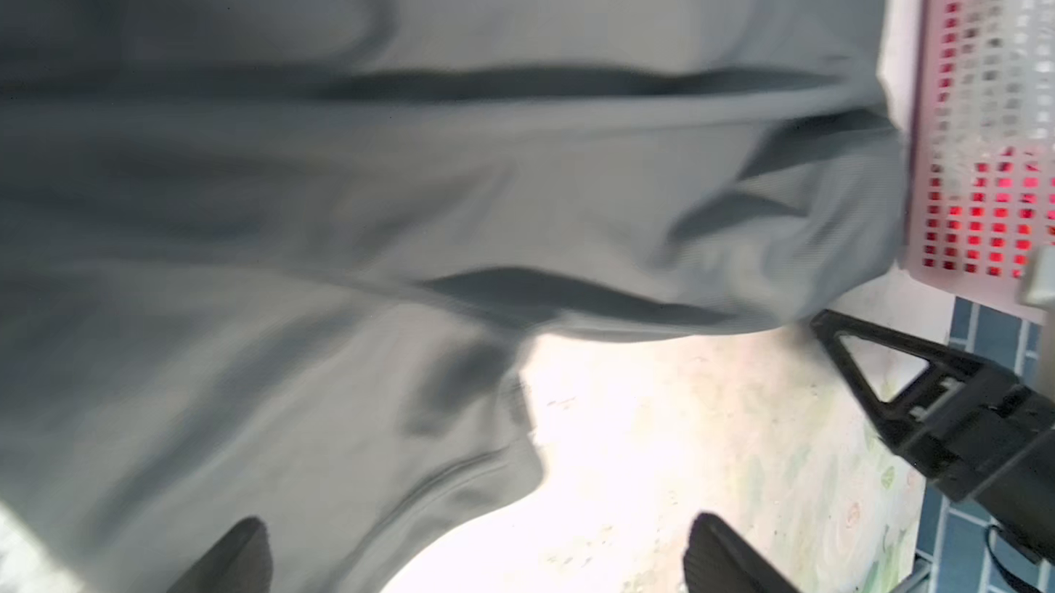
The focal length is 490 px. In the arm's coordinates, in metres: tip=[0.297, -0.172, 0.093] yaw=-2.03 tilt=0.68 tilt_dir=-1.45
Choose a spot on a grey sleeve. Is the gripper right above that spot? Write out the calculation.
Grey sleeve: pixel (247, 422)
Where the gripper would land: (328, 393)
Error right in the image ≈ -0.025 m
Error up in the image ≈ -0.003 m
Image right, in the arm's axes = (cos(yaw), sin(yaw)) = (cos(-2.03), sin(-2.03)) = (-0.443, -0.896)
Image up, in the arm's axes = (-sin(yaw), cos(yaw)) = (0.896, -0.443)
Move = error right × image right + error up × image up = -0.025 × (-0.443, -0.896) + (-0.003) × (0.896, -0.443) = (0.008, 0.024) m
New position = tip + move = (0.297, -0.172) + (0.008, 0.024) = (0.305, -0.148) m
Distance to move = √(0.008² + 0.024²) = 0.025 m
Lined up (within 0.02 m)? 0.025 ≥ 0.02, so no
